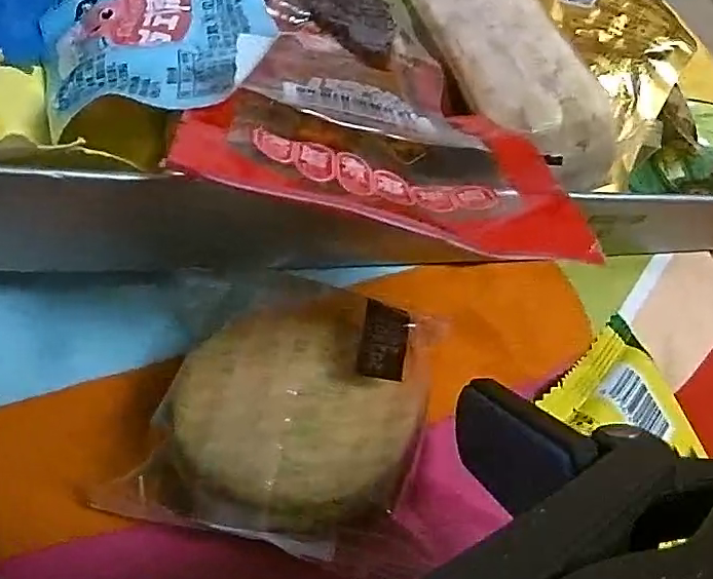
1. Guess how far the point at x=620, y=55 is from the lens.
24.0 cm
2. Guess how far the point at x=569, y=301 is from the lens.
21.0 cm
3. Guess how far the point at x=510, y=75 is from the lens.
19.2 cm
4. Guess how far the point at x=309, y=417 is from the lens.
14.5 cm
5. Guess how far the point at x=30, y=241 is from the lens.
14.7 cm
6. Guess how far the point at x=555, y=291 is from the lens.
21.1 cm
